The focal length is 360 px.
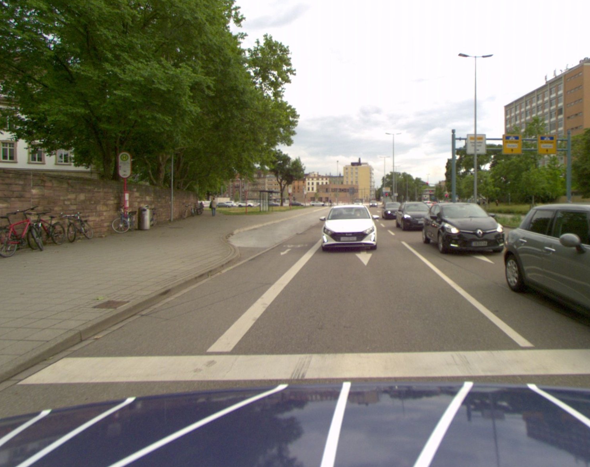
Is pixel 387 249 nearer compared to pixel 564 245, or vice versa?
pixel 564 245

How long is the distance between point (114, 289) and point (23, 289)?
154 cm

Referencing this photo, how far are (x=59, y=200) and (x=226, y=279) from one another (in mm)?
8178

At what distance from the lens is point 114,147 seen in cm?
1711

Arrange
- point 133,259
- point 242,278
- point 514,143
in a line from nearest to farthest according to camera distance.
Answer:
1. point 242,278
2. point 133,259
3. point 514,143

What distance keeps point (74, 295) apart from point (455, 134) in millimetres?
30762

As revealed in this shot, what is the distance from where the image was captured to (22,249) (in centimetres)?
1057

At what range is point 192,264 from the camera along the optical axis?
9726mm

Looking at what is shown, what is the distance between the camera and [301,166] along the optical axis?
70.0 meters

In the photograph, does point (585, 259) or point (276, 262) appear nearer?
point (585, 259)

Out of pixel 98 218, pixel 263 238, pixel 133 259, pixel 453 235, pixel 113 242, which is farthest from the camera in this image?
pixel 263 238

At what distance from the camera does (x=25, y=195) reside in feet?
38.4

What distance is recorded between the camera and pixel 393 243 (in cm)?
1367

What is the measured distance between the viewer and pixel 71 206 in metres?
13.9

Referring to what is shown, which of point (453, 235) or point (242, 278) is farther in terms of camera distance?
point (453, 235)

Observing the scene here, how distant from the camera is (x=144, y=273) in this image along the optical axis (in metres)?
8.67

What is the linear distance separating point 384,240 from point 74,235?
36.4ft

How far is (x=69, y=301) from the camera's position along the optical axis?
6.51 m

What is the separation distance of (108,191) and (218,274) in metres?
10.2

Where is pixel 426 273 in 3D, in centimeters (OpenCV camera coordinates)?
(299, 88, 779)

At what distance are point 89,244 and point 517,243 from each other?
1360 centimetres

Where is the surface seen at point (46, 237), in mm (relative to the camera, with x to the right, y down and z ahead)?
(-7242, 31, 12069)

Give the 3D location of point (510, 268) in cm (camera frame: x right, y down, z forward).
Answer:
(354, 58, 547)
